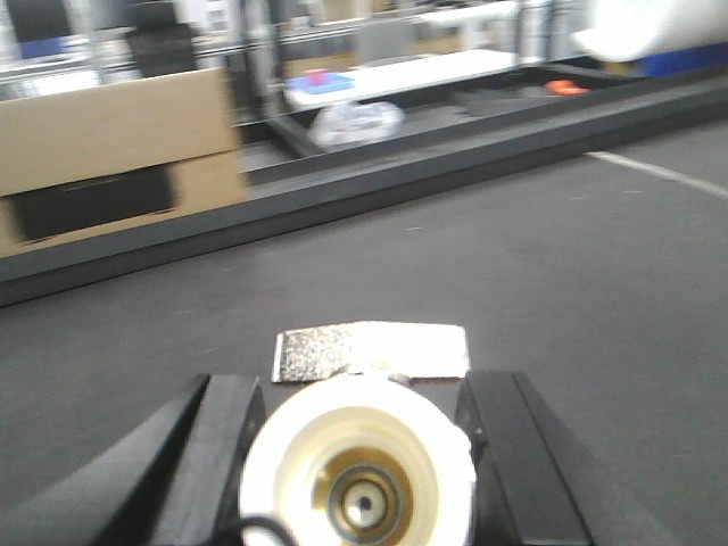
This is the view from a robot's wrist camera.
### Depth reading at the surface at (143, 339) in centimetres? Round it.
75

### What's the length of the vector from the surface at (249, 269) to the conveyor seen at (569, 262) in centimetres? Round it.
48

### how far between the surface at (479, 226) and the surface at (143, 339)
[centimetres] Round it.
54

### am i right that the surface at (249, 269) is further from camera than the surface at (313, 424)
Yes

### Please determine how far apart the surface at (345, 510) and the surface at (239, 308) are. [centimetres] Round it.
71

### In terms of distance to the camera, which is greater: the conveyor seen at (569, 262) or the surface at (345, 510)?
conveyor seen at (569, 262)

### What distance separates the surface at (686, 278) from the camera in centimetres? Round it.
74

